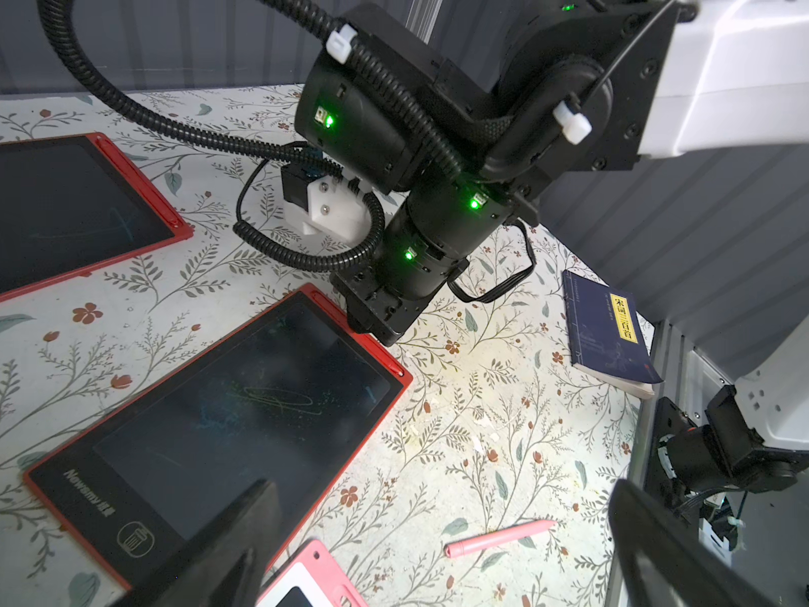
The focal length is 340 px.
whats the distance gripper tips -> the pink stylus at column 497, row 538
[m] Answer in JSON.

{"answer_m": 0.250}

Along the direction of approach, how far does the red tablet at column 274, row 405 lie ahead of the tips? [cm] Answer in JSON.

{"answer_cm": 14.8}

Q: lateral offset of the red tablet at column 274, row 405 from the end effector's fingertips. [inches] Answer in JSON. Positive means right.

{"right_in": -5.3}

